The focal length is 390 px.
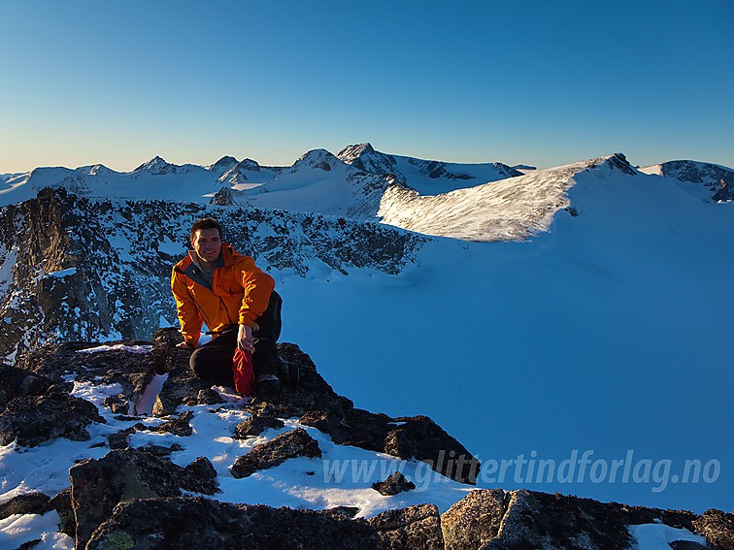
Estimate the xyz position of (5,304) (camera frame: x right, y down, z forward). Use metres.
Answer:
(-10.34, 0.83, 10.73)

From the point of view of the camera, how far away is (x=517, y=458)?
8445 mm

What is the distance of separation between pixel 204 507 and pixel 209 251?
3302 millimetres

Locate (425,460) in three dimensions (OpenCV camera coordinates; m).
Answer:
(0.50, 1.61, 3.42)

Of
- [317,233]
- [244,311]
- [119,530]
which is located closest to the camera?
[119,530]

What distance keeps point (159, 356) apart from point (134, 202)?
13.1m

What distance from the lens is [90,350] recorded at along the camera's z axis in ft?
19.0

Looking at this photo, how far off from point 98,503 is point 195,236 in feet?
10.7

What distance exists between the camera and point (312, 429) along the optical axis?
3.66 metres

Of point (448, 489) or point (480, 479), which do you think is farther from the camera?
point (480, 479)

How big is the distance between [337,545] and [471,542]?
0.64m

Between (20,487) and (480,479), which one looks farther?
(480,479)

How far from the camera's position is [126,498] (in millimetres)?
1939

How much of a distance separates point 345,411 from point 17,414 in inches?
115

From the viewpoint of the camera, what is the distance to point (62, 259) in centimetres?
1128

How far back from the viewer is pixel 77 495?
186 cm

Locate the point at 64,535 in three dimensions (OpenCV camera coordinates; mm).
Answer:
(-1450, 1250, 1811)

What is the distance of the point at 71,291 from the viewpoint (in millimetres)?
10266

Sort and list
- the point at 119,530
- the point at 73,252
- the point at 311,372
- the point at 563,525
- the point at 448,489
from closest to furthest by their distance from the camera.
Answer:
1. the point at 119,530
2. the point at 563,525
3. the point at 448,489
4. the point at 311,372
5. the point at 73,252

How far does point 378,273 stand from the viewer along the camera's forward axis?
58.0 ft

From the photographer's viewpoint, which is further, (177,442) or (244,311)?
(244,311)

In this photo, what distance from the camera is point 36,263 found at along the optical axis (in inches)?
471

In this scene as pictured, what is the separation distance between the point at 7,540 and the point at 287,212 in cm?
1826
